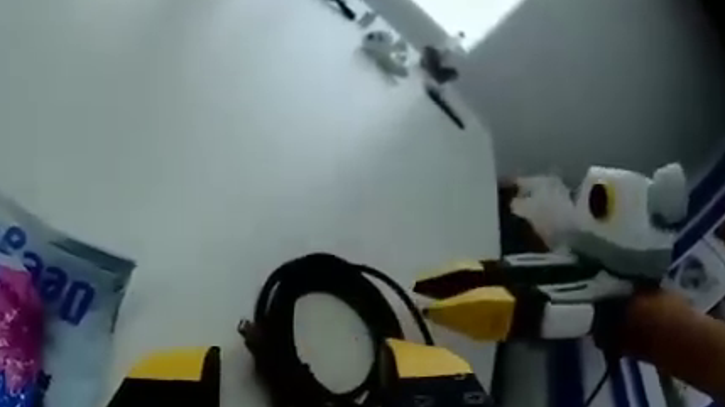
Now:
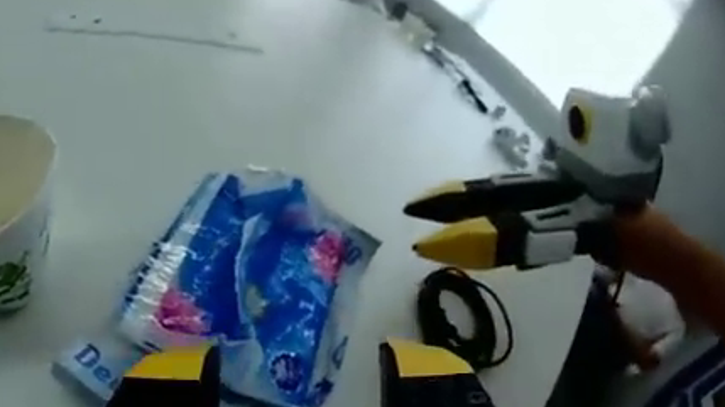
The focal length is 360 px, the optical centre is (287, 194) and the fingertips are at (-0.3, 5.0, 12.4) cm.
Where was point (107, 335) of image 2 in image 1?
out of view
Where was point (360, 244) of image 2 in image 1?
[88, 273]
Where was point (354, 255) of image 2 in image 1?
[79, 301]
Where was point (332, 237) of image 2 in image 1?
[8, 278]
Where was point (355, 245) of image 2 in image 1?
[77, 280]
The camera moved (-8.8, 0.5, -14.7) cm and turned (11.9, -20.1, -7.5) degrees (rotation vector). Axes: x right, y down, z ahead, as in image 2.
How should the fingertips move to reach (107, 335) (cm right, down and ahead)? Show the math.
In image 1: out of view, so can't triangulate
Estimated depth ~ 15.1 cm
Right of the camera ~ -8.9 cm
Down from the camera ~ 6.9 cm
Offset = (right, down, depth) - fingertips = (-8.9, 6.9, 15.1) - (-0.3, 5.0, 12.4) = (-8.6, 1.9, 2.7) cm
If I closed now, would that point be between the fingertips? no
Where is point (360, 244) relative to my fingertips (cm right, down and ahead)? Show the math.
In image 1: (88, 273)
Lens distortion: too large to triangulate
Estimated depth ~ 26.6 cm
Right of the camera ~ 5.6 cm
Down from the camera ~ 3.7 cm
Offset = (right, down, depth) - fingertips = (5.6, 3.7, 26.6) - (-0.3, 5.0, 12.4) = (5.9, -1.3, 14.2) cm
If I closed now, would that point be between the fingertips? no
